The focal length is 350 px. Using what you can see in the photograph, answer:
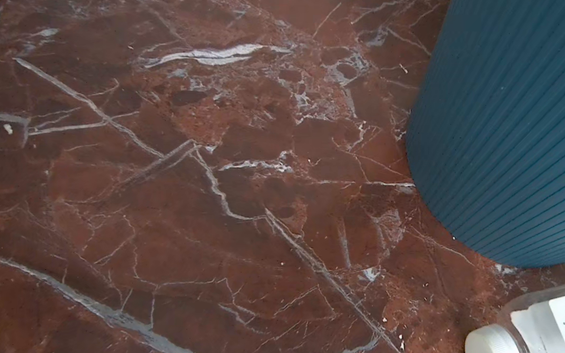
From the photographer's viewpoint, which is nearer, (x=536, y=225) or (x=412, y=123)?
(x=536, y=225)

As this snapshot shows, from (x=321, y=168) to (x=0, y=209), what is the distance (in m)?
0.217

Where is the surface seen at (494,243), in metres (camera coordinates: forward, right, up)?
(0.234, 0.158, -0.046)

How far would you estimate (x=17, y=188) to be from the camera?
0.289 meters

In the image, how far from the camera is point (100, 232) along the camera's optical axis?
0.273m

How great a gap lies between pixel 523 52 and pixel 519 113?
0.027m

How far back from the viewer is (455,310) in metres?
0.239

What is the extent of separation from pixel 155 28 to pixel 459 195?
0.298 m

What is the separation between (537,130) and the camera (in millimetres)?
152

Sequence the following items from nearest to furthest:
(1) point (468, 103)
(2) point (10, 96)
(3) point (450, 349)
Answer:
1. (1) point (468, 103)
2. (3) point (450, 349)
3. (2) point (10, 96)

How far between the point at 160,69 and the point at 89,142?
8.1cm

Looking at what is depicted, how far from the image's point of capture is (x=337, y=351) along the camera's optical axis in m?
0.230

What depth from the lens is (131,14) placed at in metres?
0.368

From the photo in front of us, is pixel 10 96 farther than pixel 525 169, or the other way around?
pixel 10 96

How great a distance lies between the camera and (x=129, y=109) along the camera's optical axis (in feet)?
1.051

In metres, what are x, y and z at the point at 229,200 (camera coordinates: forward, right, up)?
(0.283, -0.037, -0.018)

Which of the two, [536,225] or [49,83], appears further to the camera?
[49,83]

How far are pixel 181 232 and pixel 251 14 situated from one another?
0.703ft

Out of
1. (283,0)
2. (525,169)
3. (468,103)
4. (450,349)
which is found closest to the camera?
(525,169)

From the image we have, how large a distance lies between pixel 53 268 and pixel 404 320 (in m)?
0.235

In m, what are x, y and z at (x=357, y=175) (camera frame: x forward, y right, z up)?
(0.292, 0.064, 0.000)

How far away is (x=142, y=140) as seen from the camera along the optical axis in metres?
0.307

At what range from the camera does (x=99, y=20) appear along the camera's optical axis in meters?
0.363
